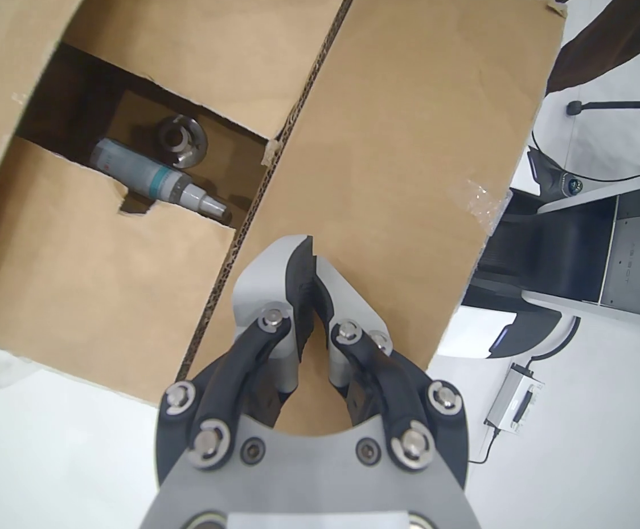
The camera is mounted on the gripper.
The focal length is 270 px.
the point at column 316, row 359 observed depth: 13.9 cm.
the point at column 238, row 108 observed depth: 17.8 cm.
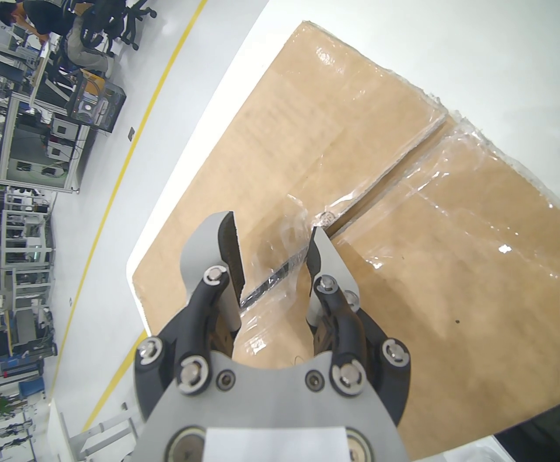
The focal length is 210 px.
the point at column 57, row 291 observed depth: 325.5 cm.
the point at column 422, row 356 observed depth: 9.4 cm.
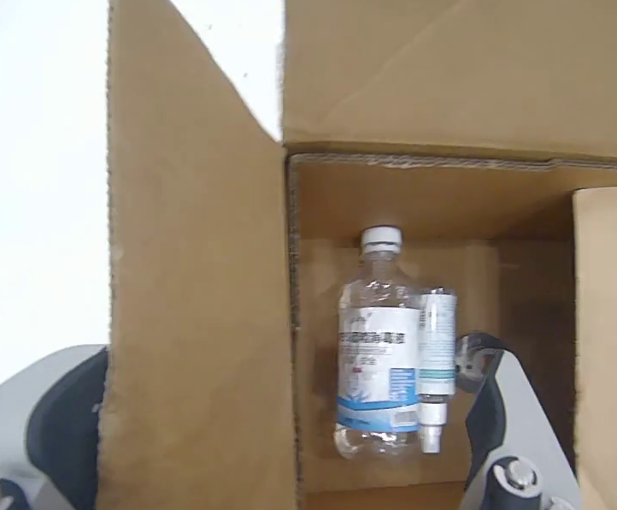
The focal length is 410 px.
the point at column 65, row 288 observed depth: 32.9 cm.
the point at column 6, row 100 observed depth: 35.4 cm.
